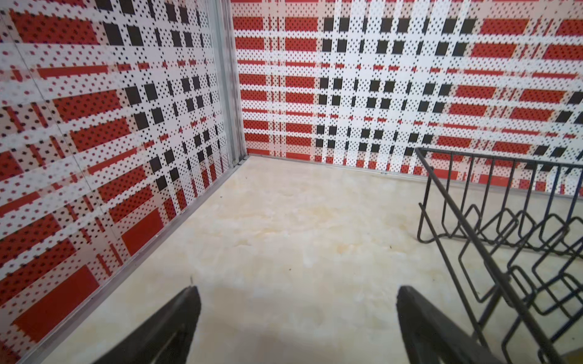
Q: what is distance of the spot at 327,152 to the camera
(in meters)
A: 0.550
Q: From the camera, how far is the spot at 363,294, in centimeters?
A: 23.5
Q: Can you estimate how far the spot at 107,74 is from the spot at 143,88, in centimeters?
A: 5.0
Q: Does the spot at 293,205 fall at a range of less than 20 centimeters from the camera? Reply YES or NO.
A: NO
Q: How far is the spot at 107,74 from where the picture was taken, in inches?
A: 10.5
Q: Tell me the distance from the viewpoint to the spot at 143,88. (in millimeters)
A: 315
